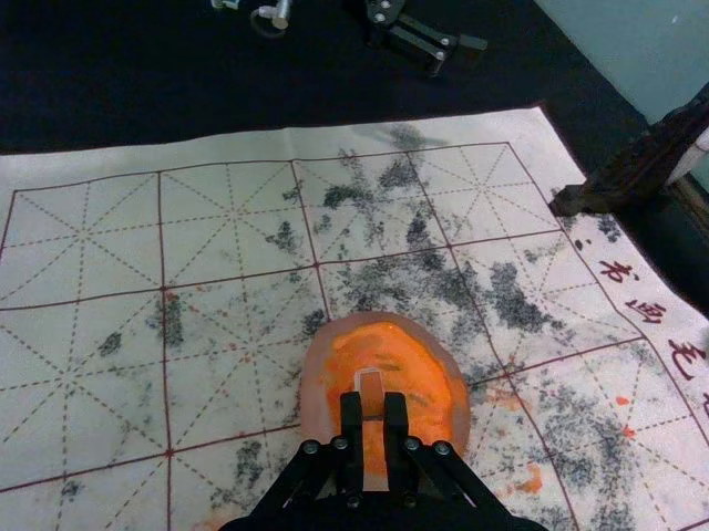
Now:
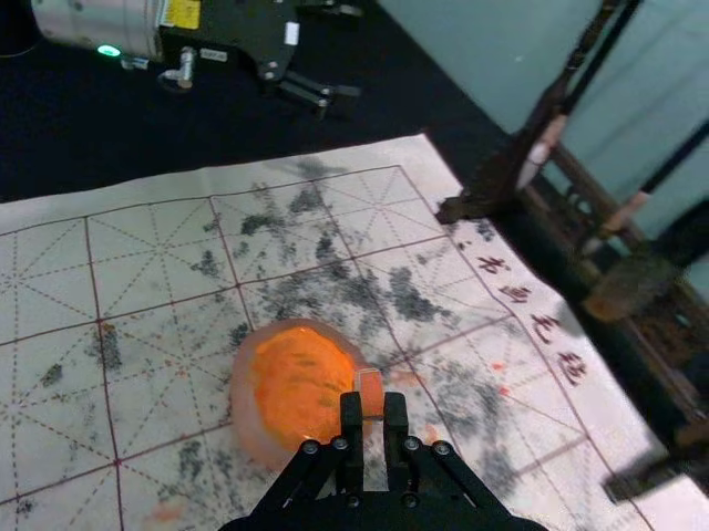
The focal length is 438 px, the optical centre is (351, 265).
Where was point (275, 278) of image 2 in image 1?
[358, 260]
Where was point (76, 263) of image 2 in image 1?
[146, 222]
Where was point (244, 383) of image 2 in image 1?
[316, 382]
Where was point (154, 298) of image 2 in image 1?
[223, 269]
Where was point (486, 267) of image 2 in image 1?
[610, 273]
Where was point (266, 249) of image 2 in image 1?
[350, 226]
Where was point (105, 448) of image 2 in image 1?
[159, 435]
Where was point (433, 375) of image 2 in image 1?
[540, 400]
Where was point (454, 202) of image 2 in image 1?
[575, 192]
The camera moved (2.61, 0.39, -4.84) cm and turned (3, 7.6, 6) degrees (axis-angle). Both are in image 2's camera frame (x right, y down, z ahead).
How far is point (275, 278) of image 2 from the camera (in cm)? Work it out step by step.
Match in image 1: (358, 260)
Lens distortion: small
With the camera's turn undone = (358, 260) rotated by (-3, -7.6, -6) degrees = (300, 285)
Parallax in x = 300 - 275 = 25 px
Pixels from centre = 300 - 351 = -51 px
Depth = (focal length × move right - pixels from centre × move ahead) / parallax = (438 × 2.61 - (-51) × (-4.84)) / 25 = (1143.18 - 246.84) / 25 = 896.34 / 25 = 35.9 cm
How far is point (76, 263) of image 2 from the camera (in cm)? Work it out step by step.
Match in image 1: (146, 222)
Lens distortion: small
With the camera's turn undone = (146, 222) rotated by (-3, -7.6, -6) degrees = (68, 269)
Parallax in x = 68 - 76 = -8 px, too small to triangulate
Depth ≈ 32.5 cm
